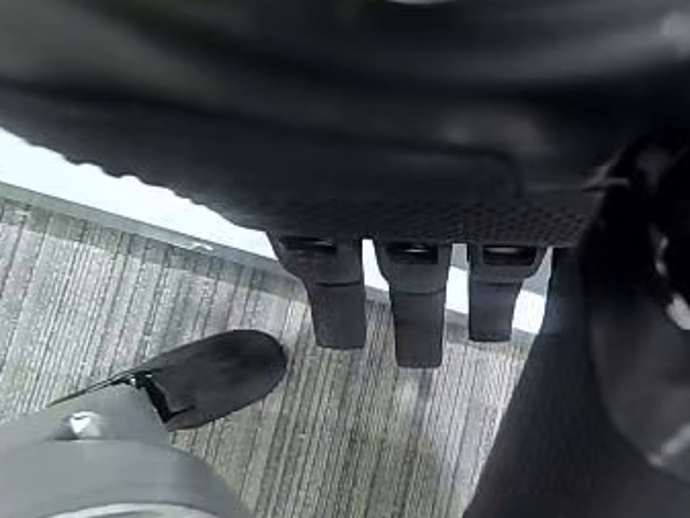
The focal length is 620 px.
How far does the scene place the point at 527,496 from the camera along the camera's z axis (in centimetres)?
6.9

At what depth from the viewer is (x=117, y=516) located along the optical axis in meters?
0.159

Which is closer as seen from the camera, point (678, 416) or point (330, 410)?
point (678, 416)

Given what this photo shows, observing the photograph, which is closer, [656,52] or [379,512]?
[656,52]

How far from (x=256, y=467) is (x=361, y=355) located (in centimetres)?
13.5

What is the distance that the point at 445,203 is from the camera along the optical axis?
68mm

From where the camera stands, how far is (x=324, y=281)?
129mm

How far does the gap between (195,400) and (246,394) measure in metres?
0.045

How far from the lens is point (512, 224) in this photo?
69mm

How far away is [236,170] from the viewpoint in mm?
68

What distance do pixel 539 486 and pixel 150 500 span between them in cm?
12.7

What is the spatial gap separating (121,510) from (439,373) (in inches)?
18.18

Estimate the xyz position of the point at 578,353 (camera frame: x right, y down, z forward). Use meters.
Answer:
(0.025, 0.010, 0.063)

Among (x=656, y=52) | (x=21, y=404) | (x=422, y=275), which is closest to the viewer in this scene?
(x=656, y=52)

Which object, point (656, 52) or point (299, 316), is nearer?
point (656, 52)

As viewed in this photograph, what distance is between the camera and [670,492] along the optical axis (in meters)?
0.056

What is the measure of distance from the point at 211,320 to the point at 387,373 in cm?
16.0

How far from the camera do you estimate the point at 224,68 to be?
0.058m

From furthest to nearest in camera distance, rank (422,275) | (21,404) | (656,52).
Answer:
(21,404)
(422,275)
(656,52)

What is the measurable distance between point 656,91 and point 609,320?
0.022 m

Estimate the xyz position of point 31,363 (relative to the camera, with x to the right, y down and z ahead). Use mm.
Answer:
(-240, 87, 553)

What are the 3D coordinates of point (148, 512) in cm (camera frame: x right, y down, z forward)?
(-4.8, 6.3, 16.2)

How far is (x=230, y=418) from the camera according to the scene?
56.0cm
